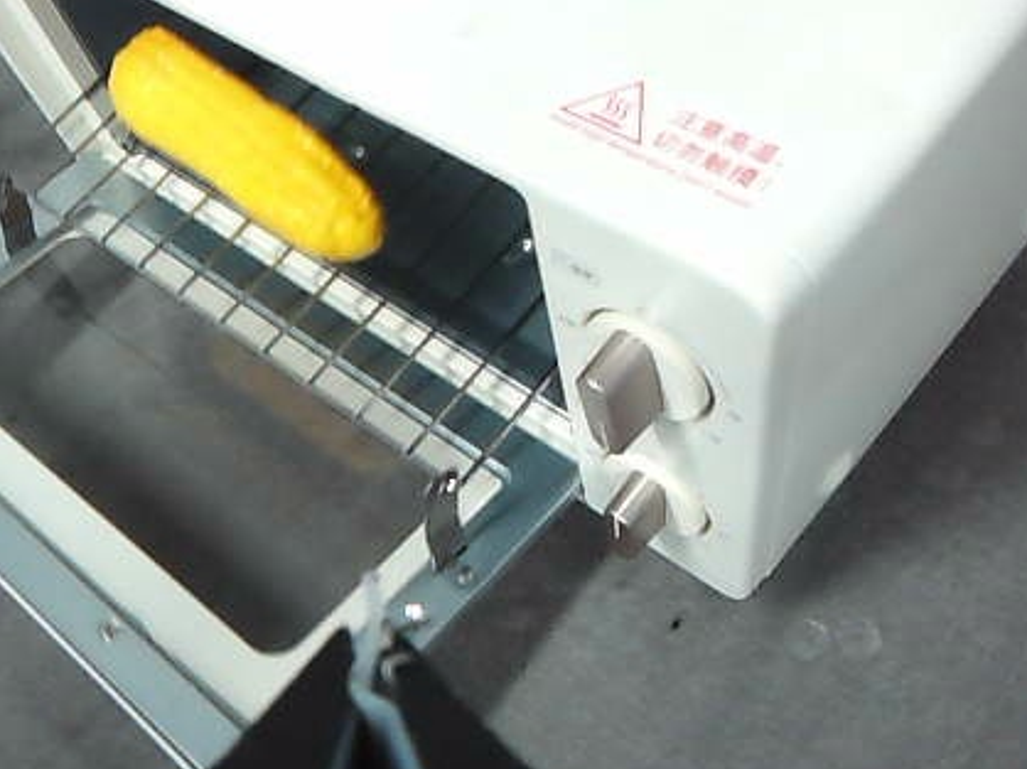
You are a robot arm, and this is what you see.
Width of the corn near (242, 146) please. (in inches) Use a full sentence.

The span of the corn near (242, 146) from edge to edge is 1.5in.

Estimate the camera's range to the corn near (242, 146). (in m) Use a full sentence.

The camera sees the corn near (242, 146) at a depth of 0.377m.

